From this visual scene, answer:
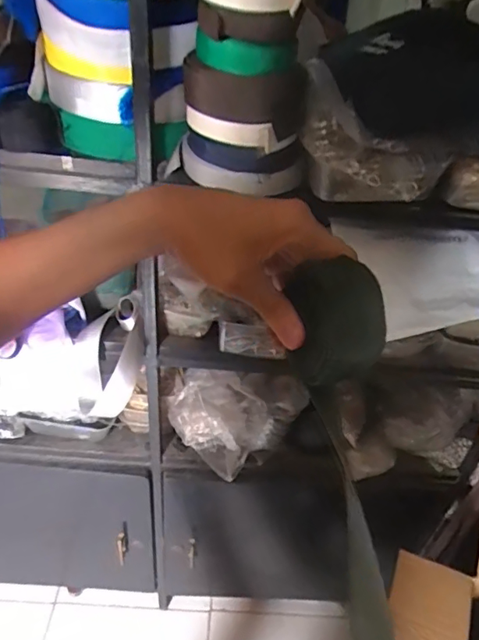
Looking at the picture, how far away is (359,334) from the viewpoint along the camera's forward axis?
0.885 feet

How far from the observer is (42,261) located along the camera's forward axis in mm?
319

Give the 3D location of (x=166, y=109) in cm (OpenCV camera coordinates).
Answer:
(-7.9, -23.0, 56.8)

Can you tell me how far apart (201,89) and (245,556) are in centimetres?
97.4

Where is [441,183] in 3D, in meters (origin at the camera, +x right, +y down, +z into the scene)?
(0.225, -0.151, 0.566)

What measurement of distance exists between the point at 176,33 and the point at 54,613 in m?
1.364

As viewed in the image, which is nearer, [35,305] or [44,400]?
[35,305]

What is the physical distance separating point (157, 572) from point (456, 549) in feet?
2.120

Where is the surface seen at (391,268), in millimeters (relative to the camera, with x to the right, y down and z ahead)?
(209, -71, 701)

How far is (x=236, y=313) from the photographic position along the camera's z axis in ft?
2.333

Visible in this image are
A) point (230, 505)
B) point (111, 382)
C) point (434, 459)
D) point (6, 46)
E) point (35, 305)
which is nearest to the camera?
point (35, 305)

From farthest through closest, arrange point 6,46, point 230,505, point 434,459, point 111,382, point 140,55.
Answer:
point 230,505
point 434,459
point 111,382
point 6,46
point 140,55

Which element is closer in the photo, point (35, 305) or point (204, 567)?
point (35, 305)

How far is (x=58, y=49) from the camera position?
51.4 cm

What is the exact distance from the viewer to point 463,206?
1.877 feet

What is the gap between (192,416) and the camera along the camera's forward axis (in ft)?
2.913

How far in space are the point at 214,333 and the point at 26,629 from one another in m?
1.050

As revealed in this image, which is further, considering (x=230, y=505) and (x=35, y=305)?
(x=230, y=505)

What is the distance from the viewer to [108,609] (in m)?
1.333

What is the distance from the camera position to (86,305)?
0.752 metres

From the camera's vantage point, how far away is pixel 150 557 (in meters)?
1.117

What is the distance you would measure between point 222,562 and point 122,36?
3.411 ft

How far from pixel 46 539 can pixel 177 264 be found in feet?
2.708
